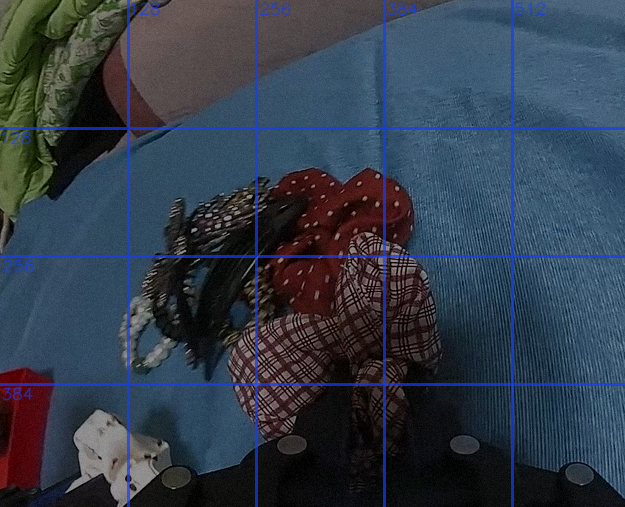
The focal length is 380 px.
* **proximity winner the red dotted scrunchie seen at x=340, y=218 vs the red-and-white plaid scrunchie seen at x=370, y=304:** The red-and-white plaid scrunchie.
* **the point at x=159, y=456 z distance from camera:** 14.4 cm.
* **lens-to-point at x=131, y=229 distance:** 34.6 cm.
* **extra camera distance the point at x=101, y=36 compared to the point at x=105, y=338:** 15.6 cm.
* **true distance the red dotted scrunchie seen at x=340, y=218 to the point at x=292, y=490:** 10.4 cm.
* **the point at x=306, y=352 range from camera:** 10.2 cm.
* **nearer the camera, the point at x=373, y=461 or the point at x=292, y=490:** The point at x=292, y=490.
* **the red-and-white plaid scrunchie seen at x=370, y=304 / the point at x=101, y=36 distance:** 57.3 cm.
